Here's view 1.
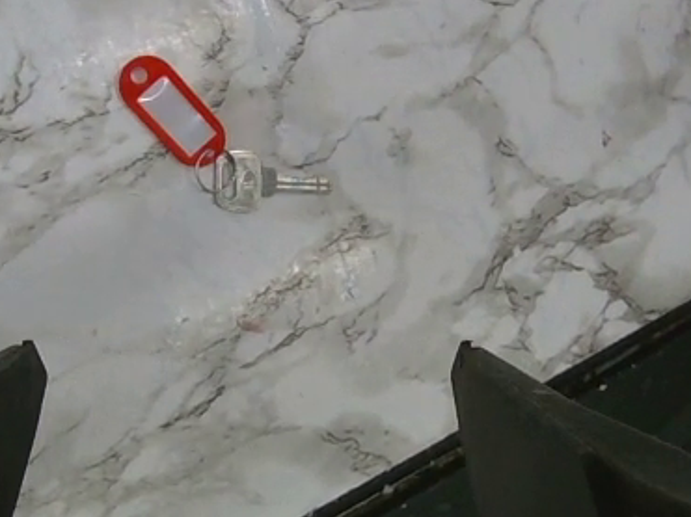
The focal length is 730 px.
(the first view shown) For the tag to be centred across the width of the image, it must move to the right.
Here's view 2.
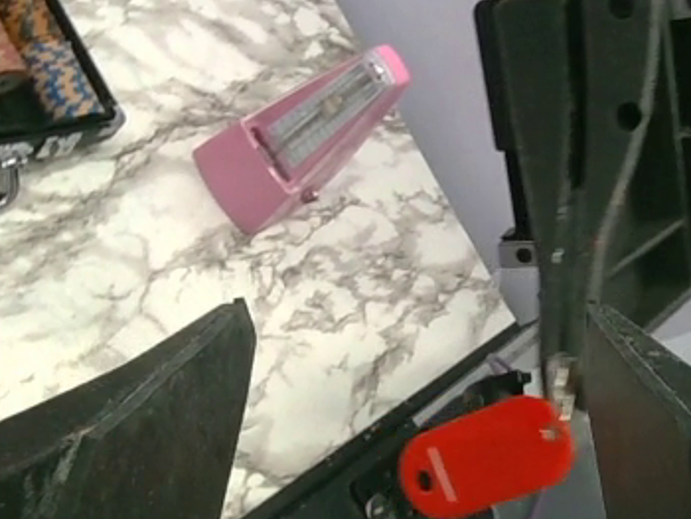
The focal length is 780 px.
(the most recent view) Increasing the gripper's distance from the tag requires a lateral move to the left.
